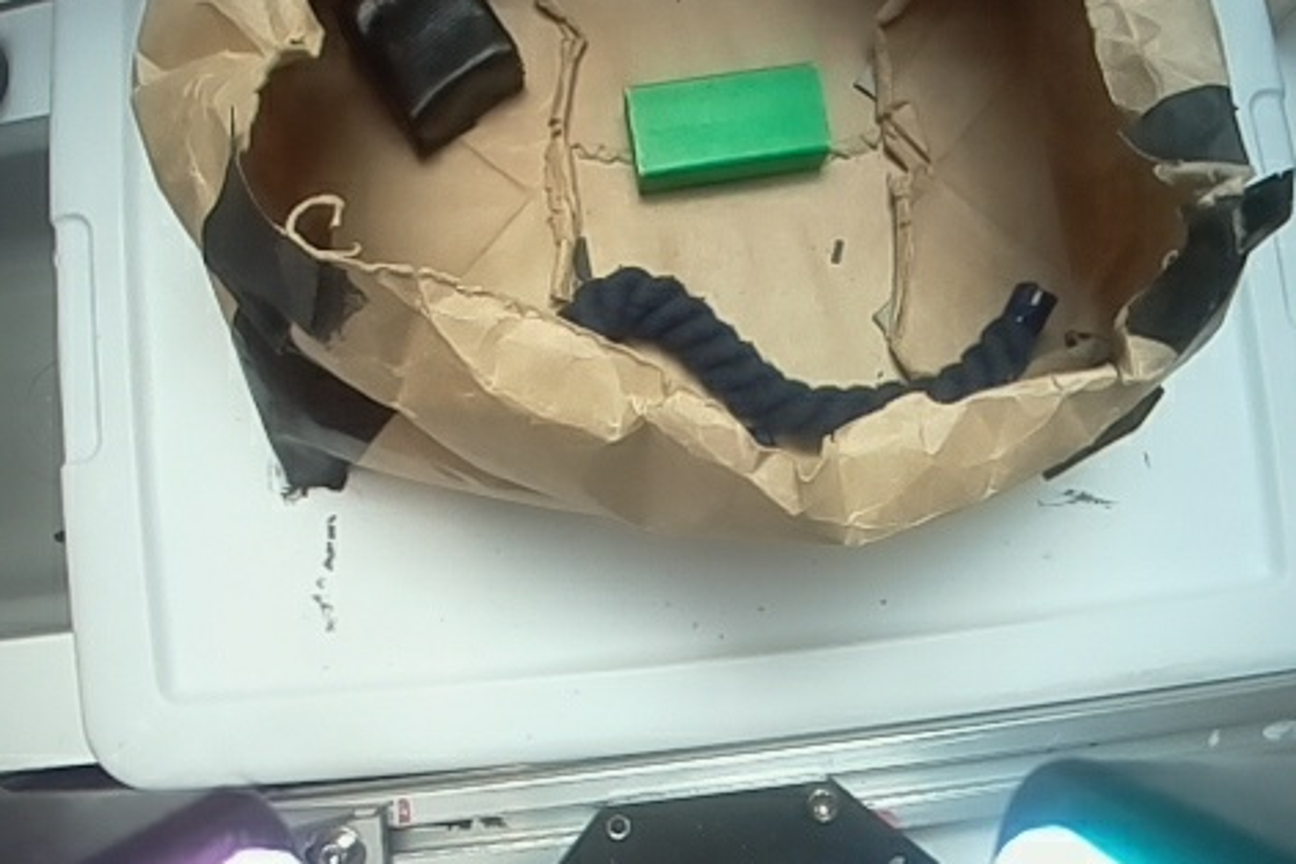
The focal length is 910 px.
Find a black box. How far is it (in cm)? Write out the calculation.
Pixel: (433, 42)
Edges: (375, 87), (490, 12)
Size in pixels = sqrt((490 - 375)**2 + (87 - 12)**2) = 137 px
True size ~ 4.2 cm
Depth = focal length * true size / size in pixels = 910 * 4.2 / 137 = 27.9 cm
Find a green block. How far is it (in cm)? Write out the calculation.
Pixel: (730, 127)
Edges: (632, 142), (825, 113)
Size in pixels = sqrt((825 - 632)**2 + (142 - 113)**2) = 195 px
True size ~ 6.1 cm
Depth = focal length * true size / size in pixels = 910 * 6.1 / 195 = 28.5 cm
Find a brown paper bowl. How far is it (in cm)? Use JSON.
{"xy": [697, 471], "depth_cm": 17.8}
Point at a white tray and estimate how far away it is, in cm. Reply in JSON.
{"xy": [697, 648], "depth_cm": 28.5}
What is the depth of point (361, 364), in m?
0.181
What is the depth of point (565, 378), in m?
0.170
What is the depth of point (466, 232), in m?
0.292
